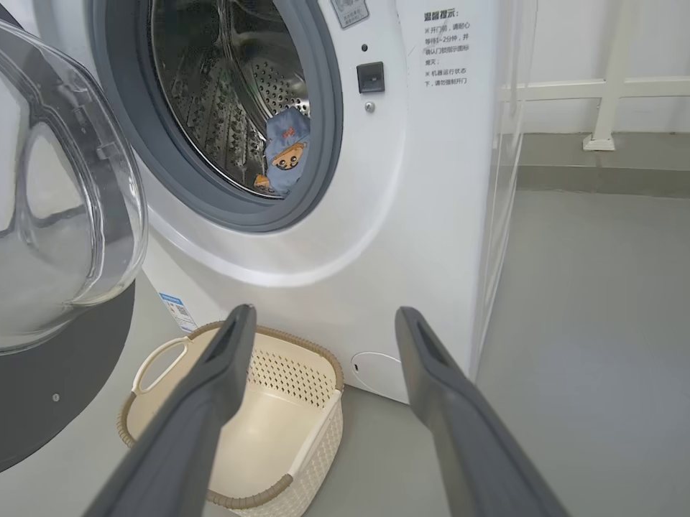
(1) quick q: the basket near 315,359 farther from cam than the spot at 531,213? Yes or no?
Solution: no
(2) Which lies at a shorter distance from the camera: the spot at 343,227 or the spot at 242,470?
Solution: the spot at 343,227
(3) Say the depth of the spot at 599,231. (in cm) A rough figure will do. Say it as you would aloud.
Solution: seventy-seven centimetres
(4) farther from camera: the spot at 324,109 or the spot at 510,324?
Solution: the spot at 510,324
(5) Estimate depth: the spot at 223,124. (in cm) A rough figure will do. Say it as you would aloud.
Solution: fifty-five centimetres
